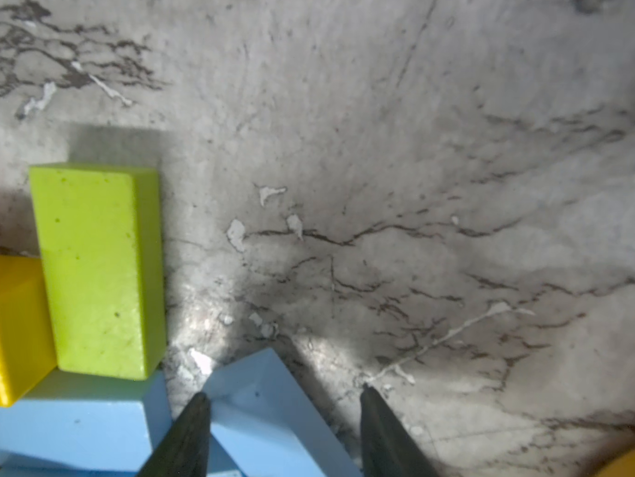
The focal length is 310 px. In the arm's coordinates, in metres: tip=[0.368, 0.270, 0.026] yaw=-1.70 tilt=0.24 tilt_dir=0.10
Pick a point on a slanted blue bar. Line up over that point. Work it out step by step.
Slanted blue bar: pixel (276, 430)
Spot straight below the gripper: (289, 410)
Offset right in the image ~ -0.004 m
Offset up in the image ~ -0.002 m
Image right, in the arm's axes = (cos(yaw), sin(yaw)) = (cos(-1.70), sin(-1.70)) = (-0.129, -0.992)
Image up, in the arm's axes = (-sin(yaw), cos(yaw)) = (0.992, -0.129)
Move = offset right * image right + offset up * image up = -0.004 * (-0.129, -0.992) + (-0.002) * (0.992, -0.129) = (-0.001, 0.004) m
New position = tip + move = (0.368, 0.270) + (-0.001, 0.004) = (0.367, 0.274) m
Distance to move = sqrt((-0.001)**2 + 0.004**2) = 0.004 m
Lined up before the move (within 0.02 m)? 0.004 < 0.02, so yes
